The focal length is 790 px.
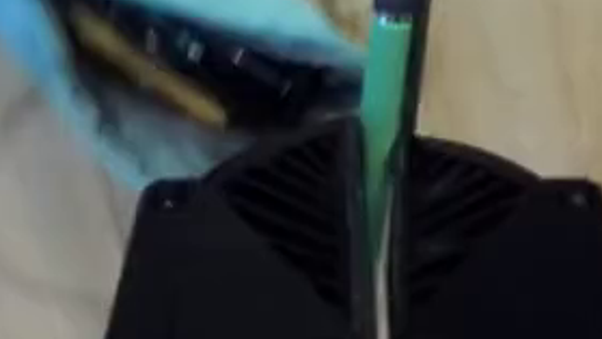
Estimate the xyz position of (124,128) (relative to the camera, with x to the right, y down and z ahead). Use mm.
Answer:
(-89, -22, 410)

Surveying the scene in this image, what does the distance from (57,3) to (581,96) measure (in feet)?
0.984

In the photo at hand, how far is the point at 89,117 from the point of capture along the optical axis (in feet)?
1.129

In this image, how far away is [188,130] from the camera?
0.411 m

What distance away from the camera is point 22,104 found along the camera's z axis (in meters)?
0.417

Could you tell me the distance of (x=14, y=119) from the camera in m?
0.418

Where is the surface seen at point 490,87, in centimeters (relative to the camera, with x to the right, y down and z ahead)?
(11.2, -4.8, 45.5)

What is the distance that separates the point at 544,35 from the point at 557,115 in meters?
0.049

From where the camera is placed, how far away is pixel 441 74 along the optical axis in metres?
0.449

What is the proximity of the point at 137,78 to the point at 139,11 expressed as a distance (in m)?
0.033

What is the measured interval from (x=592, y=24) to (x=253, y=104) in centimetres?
21.2

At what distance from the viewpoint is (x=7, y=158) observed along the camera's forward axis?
422 millimetres

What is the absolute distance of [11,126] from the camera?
1.373ft

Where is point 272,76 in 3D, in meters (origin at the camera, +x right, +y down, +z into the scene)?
(-0.014, -0.048, 0.406)

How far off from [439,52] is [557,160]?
0.102 m

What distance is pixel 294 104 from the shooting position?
1.347 feet

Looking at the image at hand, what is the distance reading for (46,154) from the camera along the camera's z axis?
1.391ft
